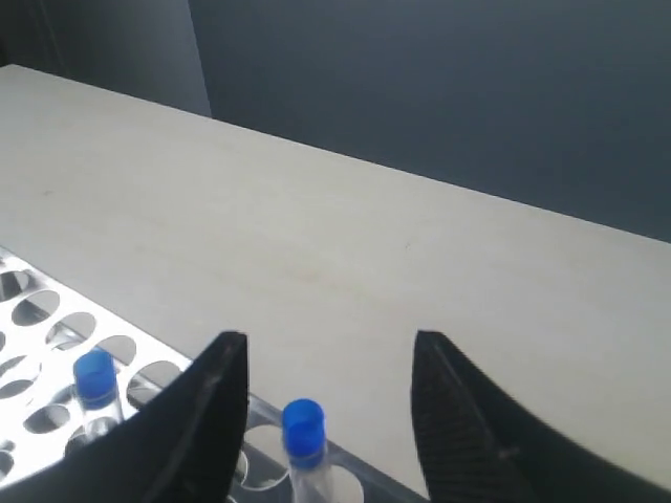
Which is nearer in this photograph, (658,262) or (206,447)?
(206,447)

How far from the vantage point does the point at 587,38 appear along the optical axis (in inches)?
23.48

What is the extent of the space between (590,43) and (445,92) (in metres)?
0.198

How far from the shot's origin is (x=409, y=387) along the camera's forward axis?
0.292m

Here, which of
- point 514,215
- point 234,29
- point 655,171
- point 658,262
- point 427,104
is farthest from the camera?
point 234,29

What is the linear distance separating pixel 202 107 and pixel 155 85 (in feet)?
0.522

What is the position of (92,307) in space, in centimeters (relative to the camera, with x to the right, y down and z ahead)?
(-10.6, 3.4, 22.8)

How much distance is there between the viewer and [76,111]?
0.638 metres

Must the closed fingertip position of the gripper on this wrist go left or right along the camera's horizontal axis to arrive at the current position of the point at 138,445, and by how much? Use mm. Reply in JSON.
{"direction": "left", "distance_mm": 26}

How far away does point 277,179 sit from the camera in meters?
0.487

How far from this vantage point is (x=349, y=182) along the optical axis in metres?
0.477

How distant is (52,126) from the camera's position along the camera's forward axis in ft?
1.985

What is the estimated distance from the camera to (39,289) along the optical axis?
0.794ft

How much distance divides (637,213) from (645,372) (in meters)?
0.436

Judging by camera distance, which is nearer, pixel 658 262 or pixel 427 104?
pixel 658 262

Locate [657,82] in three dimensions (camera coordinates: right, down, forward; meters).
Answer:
(0.358, -0.164, 0.577)

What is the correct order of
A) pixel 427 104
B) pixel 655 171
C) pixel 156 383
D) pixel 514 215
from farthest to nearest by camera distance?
pixel 427 104 → pixel 655 171 → pixel 514 215 → pixel 156 383

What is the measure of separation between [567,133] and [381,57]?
11.32 inches

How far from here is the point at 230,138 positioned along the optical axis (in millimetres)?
562

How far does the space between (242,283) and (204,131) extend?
270 mm

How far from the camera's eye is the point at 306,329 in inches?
13.01

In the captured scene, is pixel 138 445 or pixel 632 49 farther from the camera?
pixel 632 49

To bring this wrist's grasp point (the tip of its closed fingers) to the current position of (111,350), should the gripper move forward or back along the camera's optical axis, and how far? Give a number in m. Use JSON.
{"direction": "forward", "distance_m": 0.089}

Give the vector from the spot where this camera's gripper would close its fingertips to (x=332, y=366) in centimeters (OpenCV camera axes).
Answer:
(0.0, 4.9, 18.6)

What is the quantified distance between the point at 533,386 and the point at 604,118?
1.501 ft

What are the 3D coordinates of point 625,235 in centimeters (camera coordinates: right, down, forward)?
(22.2, 0.4, 39.9)

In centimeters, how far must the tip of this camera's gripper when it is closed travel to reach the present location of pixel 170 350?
10.9
